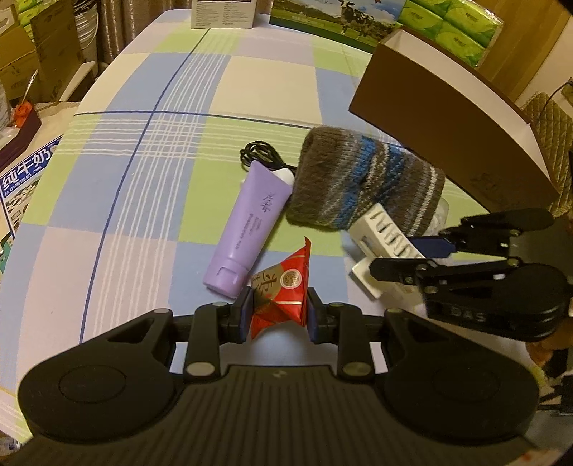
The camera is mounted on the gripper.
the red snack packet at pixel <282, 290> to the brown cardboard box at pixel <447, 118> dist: 0.307m
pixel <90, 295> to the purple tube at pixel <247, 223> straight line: 0.149m
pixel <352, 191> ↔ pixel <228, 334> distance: 0.165m
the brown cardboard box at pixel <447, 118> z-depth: 0.274m
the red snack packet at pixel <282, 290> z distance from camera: 0.139m
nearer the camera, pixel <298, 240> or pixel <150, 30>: pixel <298, 240>
